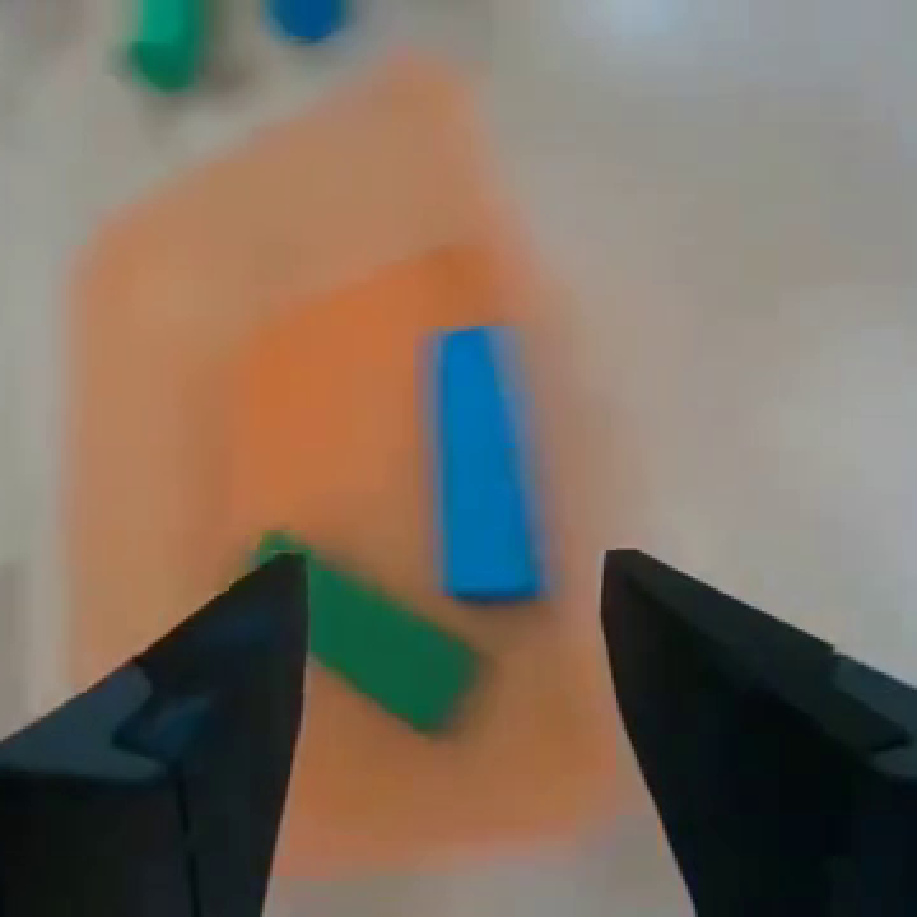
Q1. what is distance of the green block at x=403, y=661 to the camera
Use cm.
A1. 22.3 cm.

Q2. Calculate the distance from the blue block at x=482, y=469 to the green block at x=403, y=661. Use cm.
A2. 5.6 cm.

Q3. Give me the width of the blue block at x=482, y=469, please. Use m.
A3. 0.025 m.

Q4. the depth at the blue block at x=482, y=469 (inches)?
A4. 8.7 in.

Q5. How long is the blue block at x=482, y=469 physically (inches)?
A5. 3.0 in.

